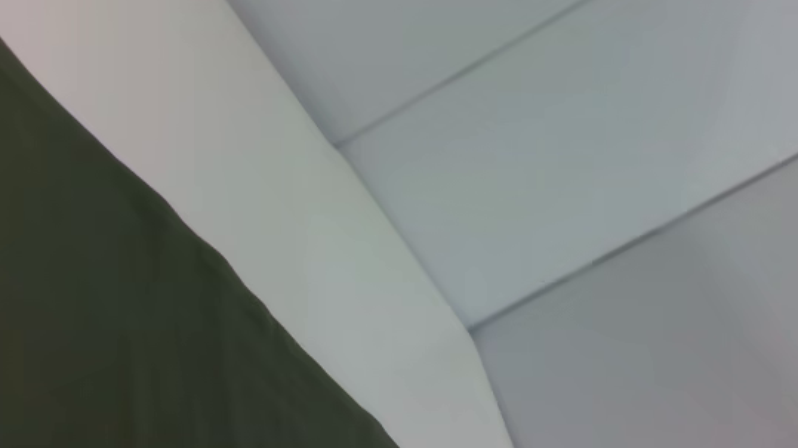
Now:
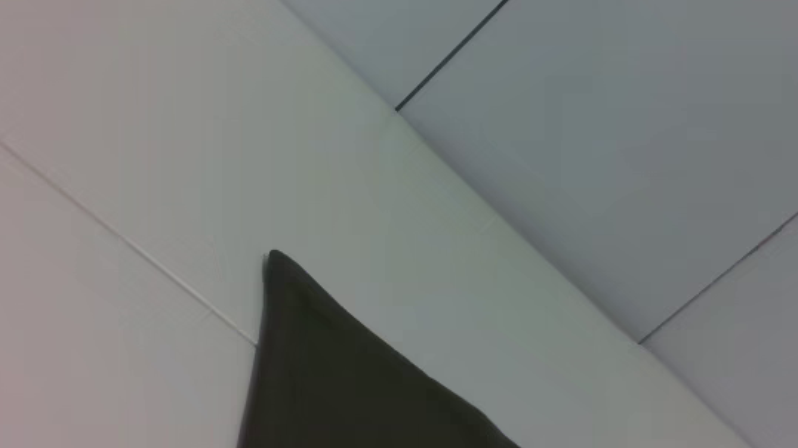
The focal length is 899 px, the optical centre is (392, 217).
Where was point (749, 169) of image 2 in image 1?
[465, 4]
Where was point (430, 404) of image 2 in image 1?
[112, 185]
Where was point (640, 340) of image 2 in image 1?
[335, 143]
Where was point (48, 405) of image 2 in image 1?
out of view
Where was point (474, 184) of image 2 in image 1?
out of view
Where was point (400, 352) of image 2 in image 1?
[89, 130]
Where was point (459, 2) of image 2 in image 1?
out of view
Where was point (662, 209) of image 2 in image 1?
[381, 25]
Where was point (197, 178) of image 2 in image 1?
out of view
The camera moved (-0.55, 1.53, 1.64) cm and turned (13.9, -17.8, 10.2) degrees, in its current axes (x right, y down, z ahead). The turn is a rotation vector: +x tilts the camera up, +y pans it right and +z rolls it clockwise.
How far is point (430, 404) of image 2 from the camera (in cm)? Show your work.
In image 1: (112, 185)
Lens distortion: small
Corrected for the turn = (112, 185) rotated by (-13.9, 17.8, -10.2) degrees = (415, 428)
Parallax in y = 428 − 404 = 24 px
Pixels from centre = 428 − 217 = 211 px
Depth = (focal length × move down − pixels from centre × move ahead) ÷ parallax = (899 × 1.53 − 211 × 1.64) ÷ 24 = (1375.47 − 346.04) ÷ 24 = 1029.43 ÷ 24 = 42.9 cm
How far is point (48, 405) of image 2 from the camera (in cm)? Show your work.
In image 1: out of view, so can't triangulate
Estimated depth ≈ 24.8 cm
